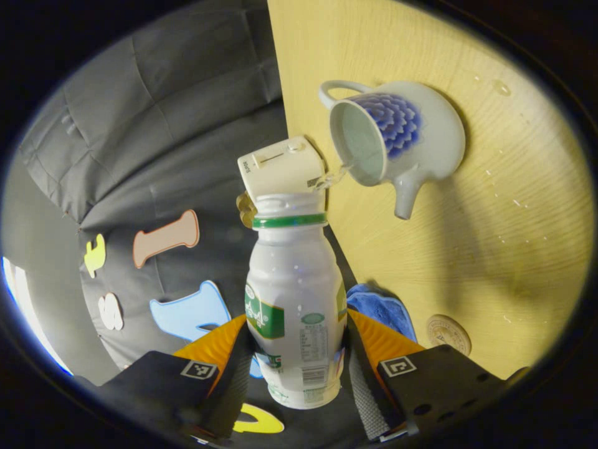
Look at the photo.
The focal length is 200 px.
Prompt: Say the depth of the spot at (256, 278).
Response: ~9.4 cm

Prompt: Compare the depth of the spot at (275, 376) and the spot at (184, 232). Which is farther?
Response: The spot at (184, 232)

Prompt: So which is further, the spot at (156, 295) or the spot at (180, 205)?
Response: The spot at (180, 205)

Prompt: How far from the camera would you say the spot at (289, 163) is?
Response: ~40.2 cm

Prompt: How far is the spot at (156, 295) located from the spot at (256, 278)?
Response: ~68.4 cm

